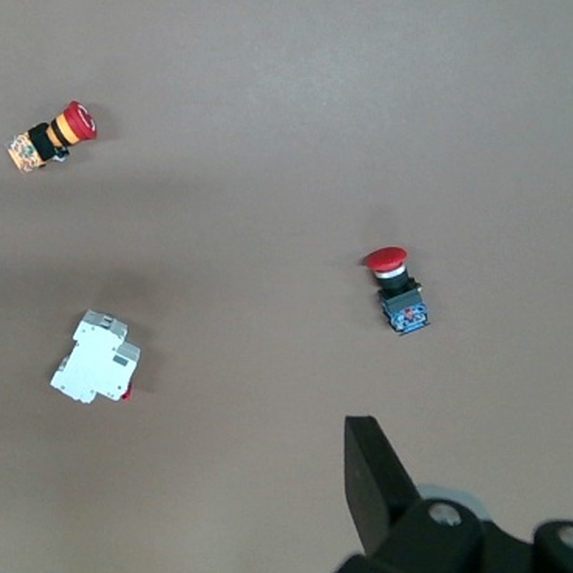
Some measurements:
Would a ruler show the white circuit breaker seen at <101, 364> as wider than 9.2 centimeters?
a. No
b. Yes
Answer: a. No
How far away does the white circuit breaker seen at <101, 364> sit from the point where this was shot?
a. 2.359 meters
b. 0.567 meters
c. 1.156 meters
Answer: b. 0.567 meters
